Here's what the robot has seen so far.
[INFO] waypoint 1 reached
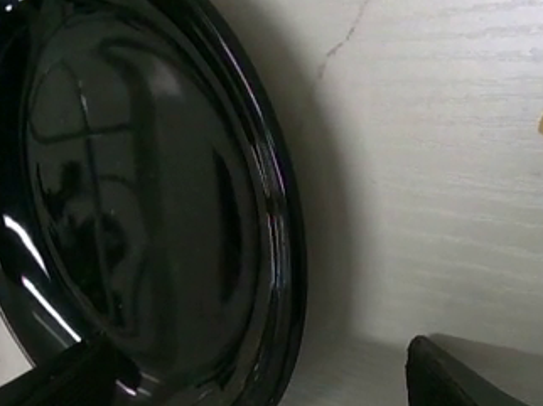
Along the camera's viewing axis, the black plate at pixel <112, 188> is 19.2 centimeters out.
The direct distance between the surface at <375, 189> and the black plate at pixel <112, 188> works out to 8.2 centimeters.
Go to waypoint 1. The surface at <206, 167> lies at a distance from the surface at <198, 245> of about 2.2 centimeters.
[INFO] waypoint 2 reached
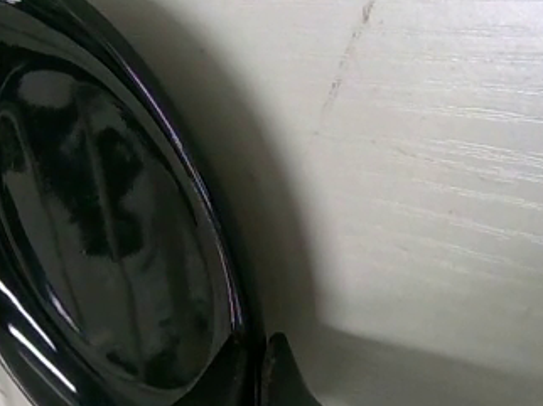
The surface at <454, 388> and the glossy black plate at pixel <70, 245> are 11.4 centimeters apart.
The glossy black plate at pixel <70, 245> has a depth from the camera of 18.7 centimeters.
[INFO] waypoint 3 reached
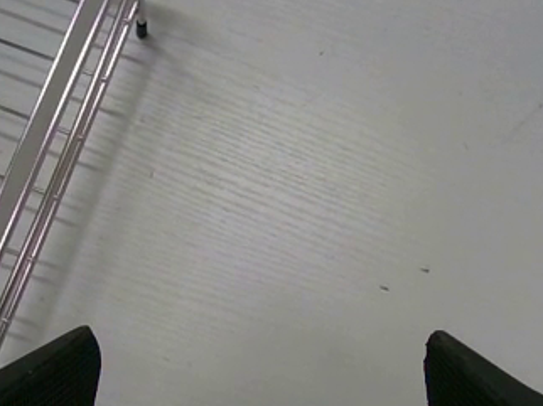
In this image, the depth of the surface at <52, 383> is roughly 11.7 centimeters.
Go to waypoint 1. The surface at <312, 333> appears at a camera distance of 16.7 centimeters.
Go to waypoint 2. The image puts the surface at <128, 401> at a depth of 19.2 centimeters.
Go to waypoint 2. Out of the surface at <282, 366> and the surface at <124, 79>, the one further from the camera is the surface at <124, 79>.
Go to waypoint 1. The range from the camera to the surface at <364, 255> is 15.2 centimeters.
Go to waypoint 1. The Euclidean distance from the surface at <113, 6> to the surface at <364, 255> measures 8.5 centimeters.
